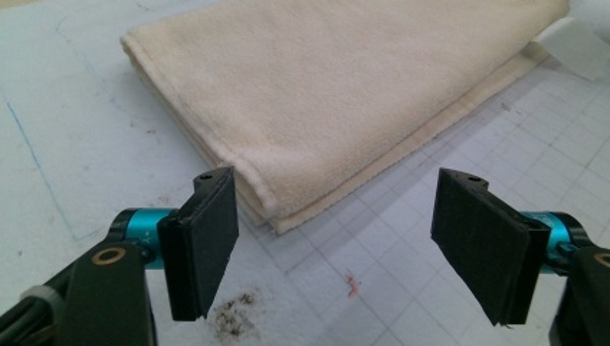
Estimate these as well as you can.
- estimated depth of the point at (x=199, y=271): 7.2 centimeters
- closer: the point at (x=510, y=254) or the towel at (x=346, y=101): the point at (x=510, y=254)
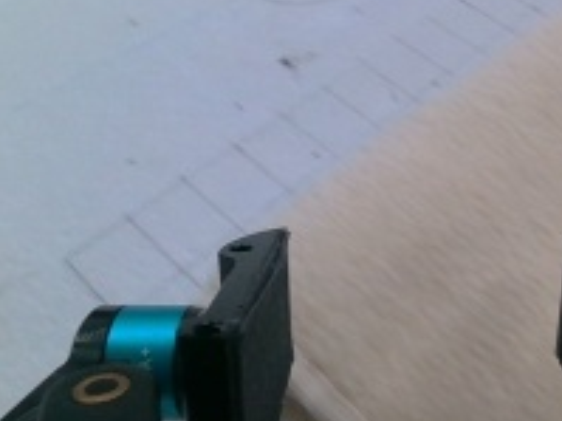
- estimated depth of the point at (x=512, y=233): 17.3 centimeters
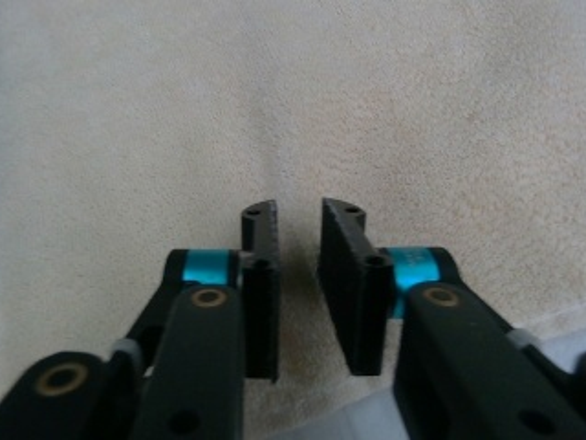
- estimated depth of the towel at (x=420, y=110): 15.2 centimeters
